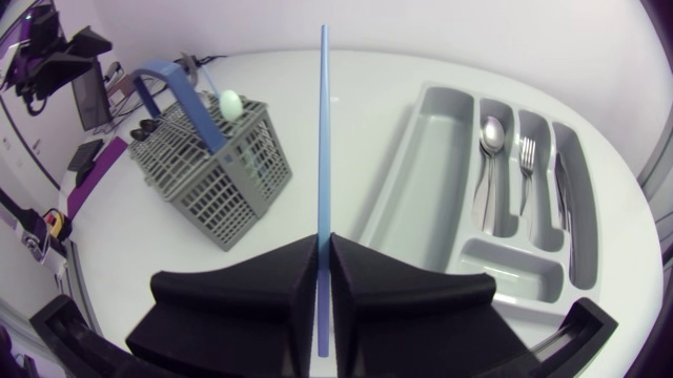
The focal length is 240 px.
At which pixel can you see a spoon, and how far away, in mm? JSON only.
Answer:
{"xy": [491, 132], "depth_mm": 285}

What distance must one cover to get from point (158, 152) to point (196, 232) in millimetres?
127

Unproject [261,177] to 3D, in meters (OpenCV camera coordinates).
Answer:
(-0.076, 0.001, 0.271)

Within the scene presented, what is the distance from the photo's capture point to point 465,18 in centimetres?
39.9

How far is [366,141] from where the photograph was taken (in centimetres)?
35.4

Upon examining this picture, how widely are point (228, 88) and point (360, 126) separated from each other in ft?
1.46

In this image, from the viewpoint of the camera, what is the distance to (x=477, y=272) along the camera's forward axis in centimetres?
18.8

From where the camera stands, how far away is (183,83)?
158mm

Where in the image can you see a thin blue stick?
[322,137]

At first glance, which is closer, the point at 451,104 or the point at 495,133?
the point at 495,133

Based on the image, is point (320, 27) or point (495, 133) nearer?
point (495, 133)

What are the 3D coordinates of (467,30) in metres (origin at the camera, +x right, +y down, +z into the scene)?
(0.336, -0.351, 0.420)

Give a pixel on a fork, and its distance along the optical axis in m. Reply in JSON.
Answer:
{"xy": [528, 158], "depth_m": 0.259}

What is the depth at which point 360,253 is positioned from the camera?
70 mm

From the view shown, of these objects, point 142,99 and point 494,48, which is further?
point 494,48

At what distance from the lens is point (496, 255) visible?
0.18m

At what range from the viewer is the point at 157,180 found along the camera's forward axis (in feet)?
0.67

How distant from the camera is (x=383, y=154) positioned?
1.082 ft

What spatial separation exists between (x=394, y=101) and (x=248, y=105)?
0.27 meters

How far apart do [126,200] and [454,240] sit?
0.59 metres
